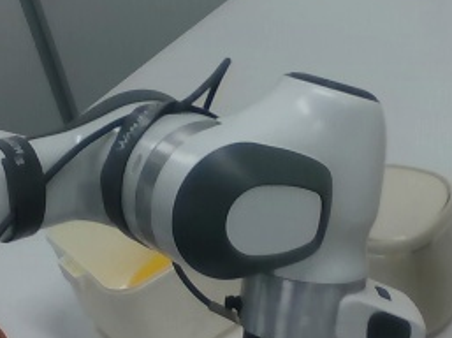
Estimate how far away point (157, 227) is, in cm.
65.4
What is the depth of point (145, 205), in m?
0.66
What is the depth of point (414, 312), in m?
0.74
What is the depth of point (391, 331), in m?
0.73
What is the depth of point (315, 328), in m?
0.71
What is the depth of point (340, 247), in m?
0.71
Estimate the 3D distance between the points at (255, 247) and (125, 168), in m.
0.10
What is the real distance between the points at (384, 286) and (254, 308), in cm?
10.5
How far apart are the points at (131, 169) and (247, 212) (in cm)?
8.5
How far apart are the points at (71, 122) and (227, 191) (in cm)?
15.2
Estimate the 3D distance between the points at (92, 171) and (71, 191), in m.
0.02
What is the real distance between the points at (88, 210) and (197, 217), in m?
0.12
